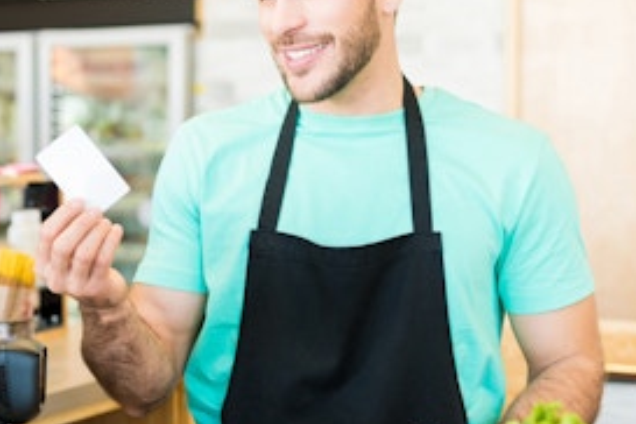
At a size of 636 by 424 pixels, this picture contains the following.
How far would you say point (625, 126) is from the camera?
16.5 ft

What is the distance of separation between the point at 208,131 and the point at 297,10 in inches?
11.0

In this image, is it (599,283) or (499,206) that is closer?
(499,206)

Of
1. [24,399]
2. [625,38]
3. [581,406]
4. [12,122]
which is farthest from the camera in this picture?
[12,122]

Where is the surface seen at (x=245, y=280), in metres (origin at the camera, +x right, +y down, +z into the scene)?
(-0.12, 0.11, 2.29)

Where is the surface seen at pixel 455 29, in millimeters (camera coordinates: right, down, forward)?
(510, -682, 5212)

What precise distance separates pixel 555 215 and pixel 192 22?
395 cm

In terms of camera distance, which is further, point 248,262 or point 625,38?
point 625,38

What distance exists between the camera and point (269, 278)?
7.36 ft

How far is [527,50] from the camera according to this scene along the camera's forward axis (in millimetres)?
5149

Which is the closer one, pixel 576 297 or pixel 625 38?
pixel 576 297

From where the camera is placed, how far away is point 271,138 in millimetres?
2375

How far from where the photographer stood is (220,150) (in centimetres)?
237

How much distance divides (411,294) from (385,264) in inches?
2.6

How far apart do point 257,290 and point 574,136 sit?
305 cm

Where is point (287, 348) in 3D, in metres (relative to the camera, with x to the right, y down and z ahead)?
(-0.05, 0.22, 2.21)

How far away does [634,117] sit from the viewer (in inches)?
197

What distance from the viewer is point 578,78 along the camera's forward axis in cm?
509

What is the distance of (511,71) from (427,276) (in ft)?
9.95

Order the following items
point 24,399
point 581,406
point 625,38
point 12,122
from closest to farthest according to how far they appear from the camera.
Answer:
point 24,399, point 581,406, point 625,38, point 12,122

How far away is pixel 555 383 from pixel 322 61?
2.09 feet

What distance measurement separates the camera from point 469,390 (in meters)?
2.26

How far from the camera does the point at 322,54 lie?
7.44 ft
